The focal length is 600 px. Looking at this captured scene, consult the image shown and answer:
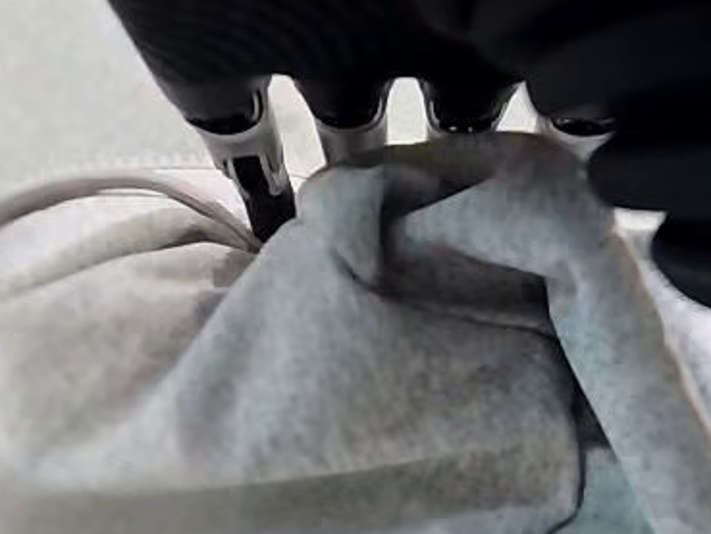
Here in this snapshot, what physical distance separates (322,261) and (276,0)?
0.044 metres

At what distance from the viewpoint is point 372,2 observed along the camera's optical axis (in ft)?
0.240

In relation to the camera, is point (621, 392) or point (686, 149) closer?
point (686, 149)

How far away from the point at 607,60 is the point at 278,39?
4.2cm

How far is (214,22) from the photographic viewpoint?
7.8cm

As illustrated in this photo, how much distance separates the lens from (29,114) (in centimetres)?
19.6

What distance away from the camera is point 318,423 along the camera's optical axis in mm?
112

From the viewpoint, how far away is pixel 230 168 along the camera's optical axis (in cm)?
12.0

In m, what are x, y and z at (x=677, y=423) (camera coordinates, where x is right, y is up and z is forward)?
(0.052, -0.025, 0.093)

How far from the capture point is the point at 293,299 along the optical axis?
4.26 inches

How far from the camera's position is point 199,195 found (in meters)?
0.160

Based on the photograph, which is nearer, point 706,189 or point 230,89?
point 706,189

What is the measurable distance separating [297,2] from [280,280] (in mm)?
49

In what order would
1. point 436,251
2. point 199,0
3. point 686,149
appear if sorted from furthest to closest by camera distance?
point 436,251 → point 199,0 → point 686,149

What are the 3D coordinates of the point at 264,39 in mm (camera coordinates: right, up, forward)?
(-11, 28, 80)

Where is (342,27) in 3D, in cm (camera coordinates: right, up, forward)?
(-0.1, 2.9, 7.8)

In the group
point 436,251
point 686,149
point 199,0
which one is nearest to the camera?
point 686,149

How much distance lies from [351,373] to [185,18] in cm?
6.0

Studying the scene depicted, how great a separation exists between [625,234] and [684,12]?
5.6 cm

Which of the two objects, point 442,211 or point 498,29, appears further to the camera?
point 442,211

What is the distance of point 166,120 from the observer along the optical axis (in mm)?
195

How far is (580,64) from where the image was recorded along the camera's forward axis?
0.186 ft
